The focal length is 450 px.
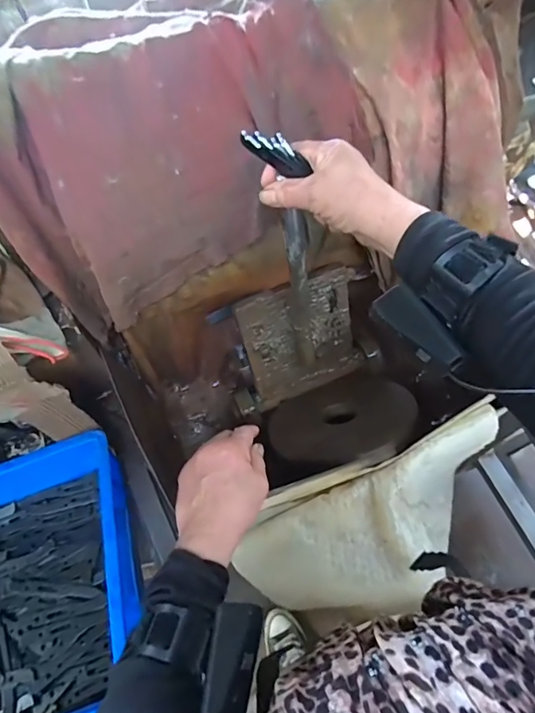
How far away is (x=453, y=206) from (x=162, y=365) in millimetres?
414

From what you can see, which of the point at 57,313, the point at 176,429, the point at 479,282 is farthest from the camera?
the point at 176,429

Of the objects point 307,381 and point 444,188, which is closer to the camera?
point 444,188

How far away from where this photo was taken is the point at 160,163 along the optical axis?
1.375ft

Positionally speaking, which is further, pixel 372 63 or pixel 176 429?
pixel 176 429

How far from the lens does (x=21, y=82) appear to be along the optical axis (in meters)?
0.374

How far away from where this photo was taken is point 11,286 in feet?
1.593

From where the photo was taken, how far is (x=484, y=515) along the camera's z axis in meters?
1.171

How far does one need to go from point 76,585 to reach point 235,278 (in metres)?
0.442

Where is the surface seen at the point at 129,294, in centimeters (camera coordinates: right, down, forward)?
(-14.2, -6.4, 46.6)

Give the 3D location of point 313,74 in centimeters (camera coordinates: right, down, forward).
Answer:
(4.4, -26.9, 43.2)

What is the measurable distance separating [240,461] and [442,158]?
1.334 feet

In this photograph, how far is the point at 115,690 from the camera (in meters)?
0.307

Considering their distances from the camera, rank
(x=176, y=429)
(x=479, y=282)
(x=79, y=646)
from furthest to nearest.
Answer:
(x=176, y=429)
(x=79, y=646)
(x=479, y=282)

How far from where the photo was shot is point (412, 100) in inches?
18.68

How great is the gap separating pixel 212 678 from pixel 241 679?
0.020m

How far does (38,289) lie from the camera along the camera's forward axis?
494 millimetres

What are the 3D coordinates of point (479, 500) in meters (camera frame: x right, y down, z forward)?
(0.545, 0.371, 1.164)

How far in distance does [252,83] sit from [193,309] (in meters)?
0.242

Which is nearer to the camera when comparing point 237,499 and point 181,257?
point 237,499

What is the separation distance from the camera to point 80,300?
1.722ft

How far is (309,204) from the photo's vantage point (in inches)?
14.60

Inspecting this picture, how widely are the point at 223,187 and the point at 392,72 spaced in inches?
8.26
